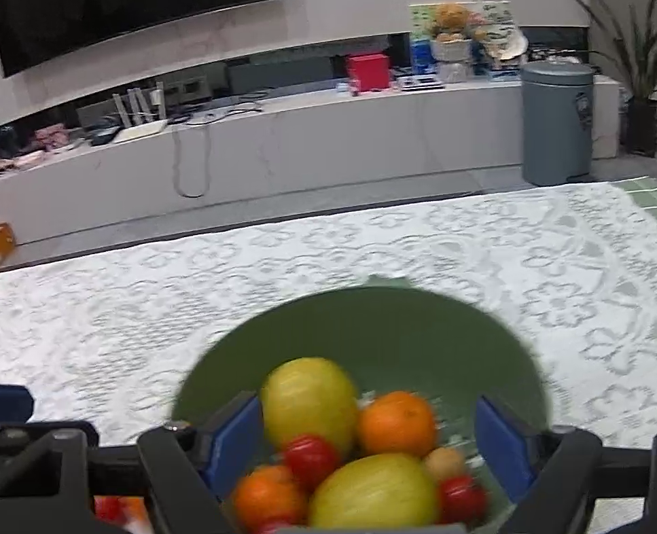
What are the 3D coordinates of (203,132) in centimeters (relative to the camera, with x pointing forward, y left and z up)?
(169.2, 43.8, 46.6)

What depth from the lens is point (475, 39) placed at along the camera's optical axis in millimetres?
1705

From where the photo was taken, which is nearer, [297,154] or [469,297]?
[469,297]

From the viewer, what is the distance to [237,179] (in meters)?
1.774

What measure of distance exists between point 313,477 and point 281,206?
4.985ft

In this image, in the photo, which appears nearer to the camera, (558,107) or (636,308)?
(636,308)

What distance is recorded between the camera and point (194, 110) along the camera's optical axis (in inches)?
73.25

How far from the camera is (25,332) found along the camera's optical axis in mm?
505

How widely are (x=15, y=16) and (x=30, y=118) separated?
50.3 cm

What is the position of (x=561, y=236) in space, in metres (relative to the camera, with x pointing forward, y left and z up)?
(0.499, -0.245, 0.033)

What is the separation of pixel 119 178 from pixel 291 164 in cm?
64.9

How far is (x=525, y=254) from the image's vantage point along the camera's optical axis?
0.480 meters

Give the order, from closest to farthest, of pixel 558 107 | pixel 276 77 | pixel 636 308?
1. pixel 636 308
2. pixel 558 107
3. pixel 276 77

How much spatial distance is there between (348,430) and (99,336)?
31.0 cm

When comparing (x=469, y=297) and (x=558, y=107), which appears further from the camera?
(x=558, y=107)

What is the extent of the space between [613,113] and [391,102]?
0.848 meters

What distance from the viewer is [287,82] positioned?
6.249 feet

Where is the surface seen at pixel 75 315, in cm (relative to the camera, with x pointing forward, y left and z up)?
(51.6, 28.2, -5.2)

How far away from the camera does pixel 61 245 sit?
1.805 meters

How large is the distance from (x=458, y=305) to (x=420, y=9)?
1.730m

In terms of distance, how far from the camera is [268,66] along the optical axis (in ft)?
6.130

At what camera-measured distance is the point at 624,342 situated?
1.130 ft

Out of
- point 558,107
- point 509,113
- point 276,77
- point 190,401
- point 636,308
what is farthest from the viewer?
point 276,77
